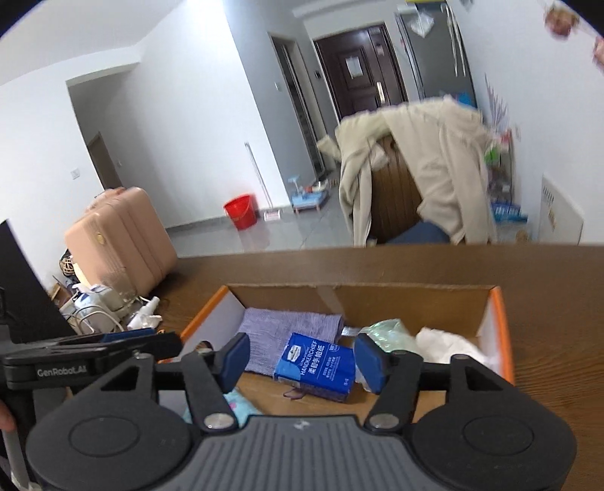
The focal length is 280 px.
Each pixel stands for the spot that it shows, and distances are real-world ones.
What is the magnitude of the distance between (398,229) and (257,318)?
0.733 meters

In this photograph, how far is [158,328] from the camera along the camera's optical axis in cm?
46.8

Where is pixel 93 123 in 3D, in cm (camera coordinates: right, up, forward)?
(-328.1, 233.8, 298.4)

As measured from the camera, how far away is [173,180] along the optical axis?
3.186m

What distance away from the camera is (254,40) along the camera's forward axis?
2.168 metres

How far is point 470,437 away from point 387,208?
0.939m

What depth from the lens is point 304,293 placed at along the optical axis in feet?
1.087

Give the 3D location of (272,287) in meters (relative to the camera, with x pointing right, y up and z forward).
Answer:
(-0.038, -0.018, 0.348)

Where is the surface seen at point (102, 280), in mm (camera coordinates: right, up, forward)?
(-479, -17, 546)

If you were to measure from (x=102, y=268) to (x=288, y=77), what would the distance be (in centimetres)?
345.2

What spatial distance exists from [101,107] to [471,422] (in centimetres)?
473.9

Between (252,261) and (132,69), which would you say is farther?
(132,69)

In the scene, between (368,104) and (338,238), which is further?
(368,104)

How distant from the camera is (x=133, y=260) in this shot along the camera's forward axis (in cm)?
52.1

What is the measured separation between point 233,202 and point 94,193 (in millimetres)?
1539

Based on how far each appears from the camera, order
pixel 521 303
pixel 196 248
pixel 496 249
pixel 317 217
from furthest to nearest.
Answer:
1. pixel 196 248
2. pixel 317 217
3. pixel 496 249
4. pixel 521 303

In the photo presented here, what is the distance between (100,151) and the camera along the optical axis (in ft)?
10.855

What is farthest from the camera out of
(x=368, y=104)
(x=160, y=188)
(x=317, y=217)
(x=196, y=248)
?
(x=368, y=104)

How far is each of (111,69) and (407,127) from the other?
341.0 centimetres

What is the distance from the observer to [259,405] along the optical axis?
281 millimetres

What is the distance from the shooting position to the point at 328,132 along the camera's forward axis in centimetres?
384.2

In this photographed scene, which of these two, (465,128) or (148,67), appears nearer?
(465,128)

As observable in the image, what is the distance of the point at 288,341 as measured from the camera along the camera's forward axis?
11.21 inches
